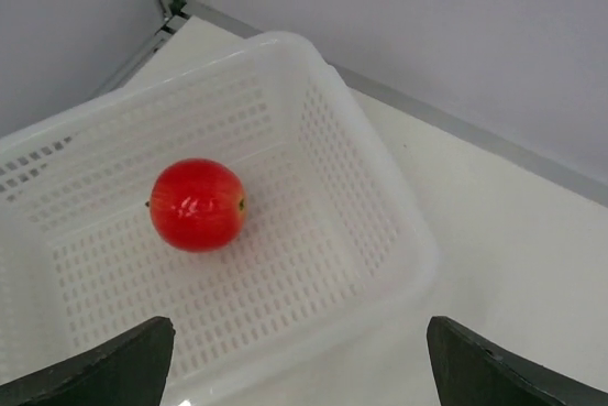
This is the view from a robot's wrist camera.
- Determine the physical width of the tomato at [197, 205]. A rough figure will do.
- 3 inches.
- Where along the depth axis is the tomato at [197, 205], counting from the camera? A rough figure will do.
- 13 inches.
- What's the z-distance of the basket at [371, 165] from the camera? A rough figure will do.
- 12 inches.
